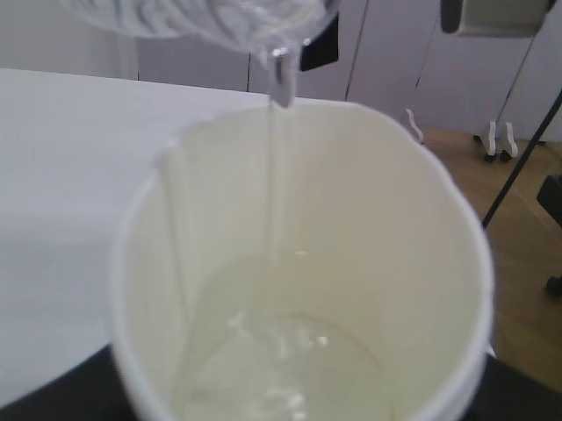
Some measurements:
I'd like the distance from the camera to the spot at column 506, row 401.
6.4 cm
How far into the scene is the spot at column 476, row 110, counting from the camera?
199.4 cm
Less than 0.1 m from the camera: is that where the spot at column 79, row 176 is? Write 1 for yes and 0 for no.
0
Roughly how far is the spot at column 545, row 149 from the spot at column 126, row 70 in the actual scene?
204.0 cm
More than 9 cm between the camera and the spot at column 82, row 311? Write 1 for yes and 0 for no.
1
